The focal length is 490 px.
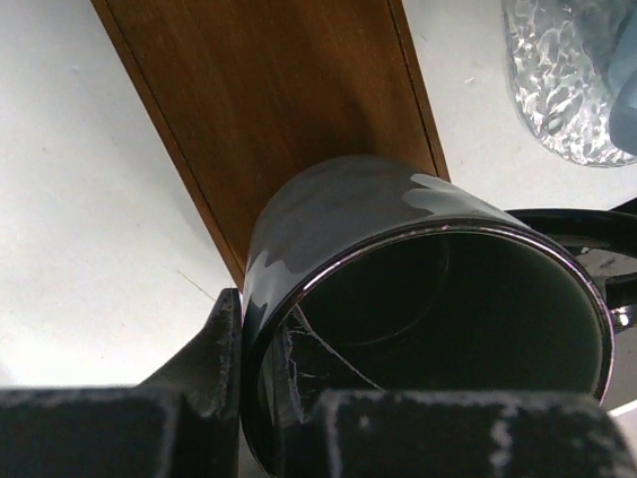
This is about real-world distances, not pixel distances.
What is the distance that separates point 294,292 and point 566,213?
0.094 m

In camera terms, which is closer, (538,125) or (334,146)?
(334,146)

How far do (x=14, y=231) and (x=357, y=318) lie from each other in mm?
157

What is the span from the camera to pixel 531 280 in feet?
0.474

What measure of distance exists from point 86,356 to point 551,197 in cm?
25.0

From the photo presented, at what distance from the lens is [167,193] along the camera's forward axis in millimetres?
214

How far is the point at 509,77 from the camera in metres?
0.227

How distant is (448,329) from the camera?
0.177 m

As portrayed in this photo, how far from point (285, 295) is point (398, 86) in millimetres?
120

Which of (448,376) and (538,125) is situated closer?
(448,376)

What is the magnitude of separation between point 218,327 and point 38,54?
14.9cm

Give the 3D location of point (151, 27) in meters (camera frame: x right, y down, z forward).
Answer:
(-0.058, -0.074, 0.165)

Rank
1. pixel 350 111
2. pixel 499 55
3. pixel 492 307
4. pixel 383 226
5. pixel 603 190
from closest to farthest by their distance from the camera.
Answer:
pixel 383 226, pixel 492 307, pixel 350 111, pixel 499 55, pixel 603 190

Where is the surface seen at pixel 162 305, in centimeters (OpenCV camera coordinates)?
(-7.8, 3.3, 23.5)

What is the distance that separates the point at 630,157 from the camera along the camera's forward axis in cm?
25.5

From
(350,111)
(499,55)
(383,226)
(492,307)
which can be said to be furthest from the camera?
(499,55)

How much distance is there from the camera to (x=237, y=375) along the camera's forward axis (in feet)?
0.268

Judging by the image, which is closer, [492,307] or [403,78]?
[492,307]

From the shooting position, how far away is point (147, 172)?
0.685 feet

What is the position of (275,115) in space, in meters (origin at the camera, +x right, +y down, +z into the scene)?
(-0.017, -0.047, 0.186)

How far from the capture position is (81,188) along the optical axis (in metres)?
0.205

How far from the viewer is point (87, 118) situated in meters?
0.195
